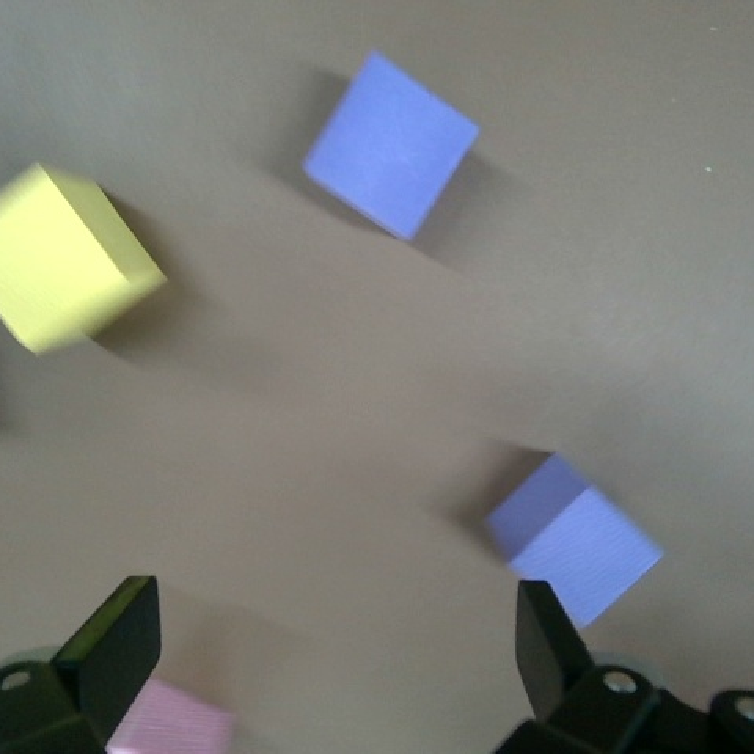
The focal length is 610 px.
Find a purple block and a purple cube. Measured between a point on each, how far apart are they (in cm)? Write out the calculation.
Purple block: pixel (393, 142), depth ≈ 27.8 cm
Purple cube: pixel (561, 533), depth ≈ 30.6 cm
Difference in the image plane ≈ 20.5 cm
Depth difference = 30.6 - 27.8 = 2.8 cm
Total distance = √(difference in the image plane² + depth difference²) = √(20.5² + 2.8²) = 20.7 cm
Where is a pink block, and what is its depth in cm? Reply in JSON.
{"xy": [167, 721], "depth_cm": 37.8}
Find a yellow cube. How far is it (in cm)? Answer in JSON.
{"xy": [47, 250], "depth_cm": 28.0}
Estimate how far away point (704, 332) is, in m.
0.360
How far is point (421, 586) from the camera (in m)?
0.391
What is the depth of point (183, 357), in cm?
35.5
